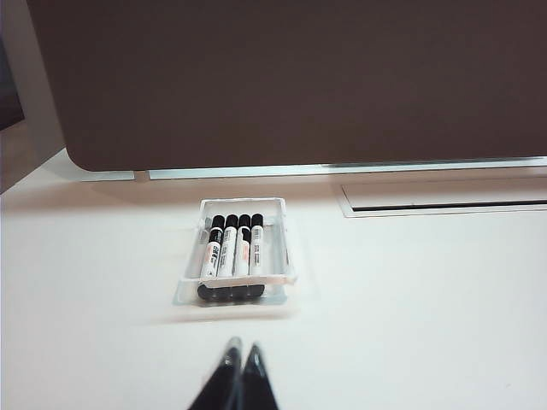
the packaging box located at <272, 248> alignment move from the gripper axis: left: 3mm, down: 169mm
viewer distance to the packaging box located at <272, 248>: 428mm
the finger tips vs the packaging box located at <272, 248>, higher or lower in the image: lower
